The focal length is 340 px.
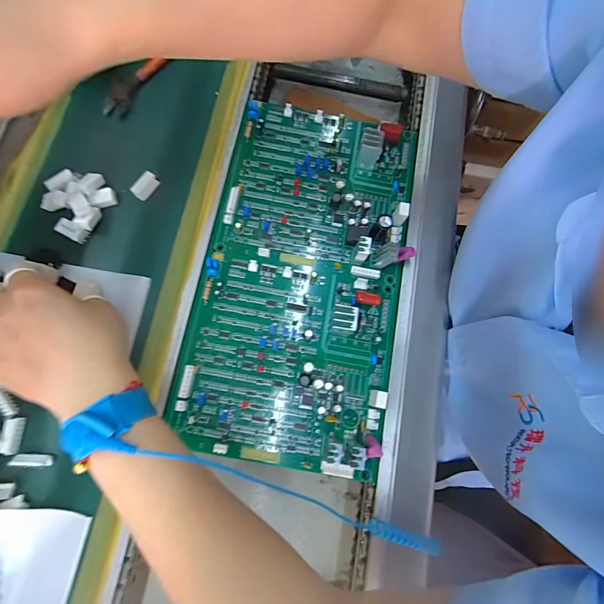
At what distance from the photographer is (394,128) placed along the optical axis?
13.98 inches

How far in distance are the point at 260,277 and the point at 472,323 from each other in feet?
0.619

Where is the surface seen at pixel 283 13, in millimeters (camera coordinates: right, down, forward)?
(-12, -183, 214)

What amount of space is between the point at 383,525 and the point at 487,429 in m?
0.108

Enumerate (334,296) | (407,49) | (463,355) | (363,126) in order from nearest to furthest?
1. (407,49)
2. (463,355)
3. (334,296)
4. (363,126)

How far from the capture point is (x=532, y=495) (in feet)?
0.637

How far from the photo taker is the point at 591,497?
179 mm

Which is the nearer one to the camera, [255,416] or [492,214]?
[492,214]

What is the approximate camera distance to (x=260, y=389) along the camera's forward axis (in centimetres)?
29.9

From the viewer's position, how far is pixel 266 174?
34.8 centimetres

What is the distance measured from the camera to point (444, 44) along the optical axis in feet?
0.781

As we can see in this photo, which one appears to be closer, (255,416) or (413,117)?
(255,416)

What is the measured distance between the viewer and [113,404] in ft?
0.621

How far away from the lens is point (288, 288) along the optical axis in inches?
12.66

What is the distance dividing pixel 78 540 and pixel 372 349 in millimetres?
277

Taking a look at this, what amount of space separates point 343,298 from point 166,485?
0.208 meters

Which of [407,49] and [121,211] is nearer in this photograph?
[407,49]

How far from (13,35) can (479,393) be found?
0.356m

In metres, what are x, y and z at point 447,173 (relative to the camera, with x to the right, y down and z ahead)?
(0.149, -0.131, 0.343)

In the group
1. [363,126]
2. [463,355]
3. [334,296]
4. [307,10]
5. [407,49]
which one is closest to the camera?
[307,10]

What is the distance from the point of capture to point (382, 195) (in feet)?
1.152

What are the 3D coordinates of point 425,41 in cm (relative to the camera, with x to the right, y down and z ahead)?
(8.8, -18.5, 23.9)

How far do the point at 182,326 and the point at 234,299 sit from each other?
0.172ft
